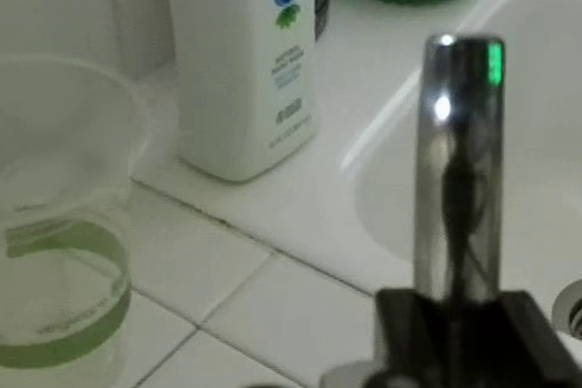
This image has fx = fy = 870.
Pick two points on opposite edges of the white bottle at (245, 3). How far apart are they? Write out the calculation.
Physical size ≈ 6.4 cm
Opposite edges: (170, 3), (312, 3)
Size in pixels = 312 - 170 = 142 px
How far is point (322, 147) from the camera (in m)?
0.455
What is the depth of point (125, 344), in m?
0.343
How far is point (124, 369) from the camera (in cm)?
34.7
